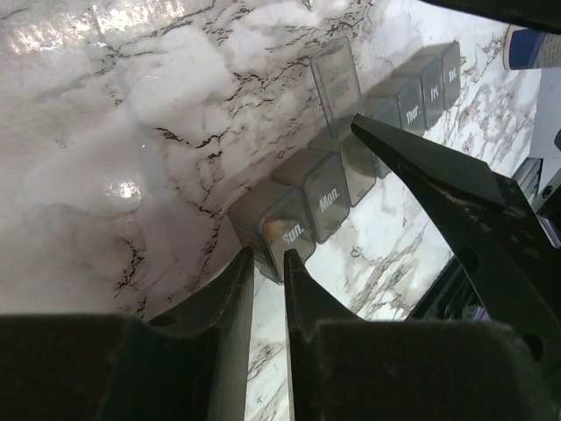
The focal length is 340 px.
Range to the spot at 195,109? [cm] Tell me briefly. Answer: Estimated at 12.9 cm.
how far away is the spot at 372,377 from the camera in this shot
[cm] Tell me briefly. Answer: Approximately 3.1 cm.
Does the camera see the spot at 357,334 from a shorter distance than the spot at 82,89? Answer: yes
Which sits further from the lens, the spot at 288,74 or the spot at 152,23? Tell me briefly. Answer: It's the spot at 288,74.
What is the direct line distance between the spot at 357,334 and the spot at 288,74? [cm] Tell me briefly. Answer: 14.5 cm
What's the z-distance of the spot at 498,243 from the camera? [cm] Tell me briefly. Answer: Its depth is about 10.6 cm.
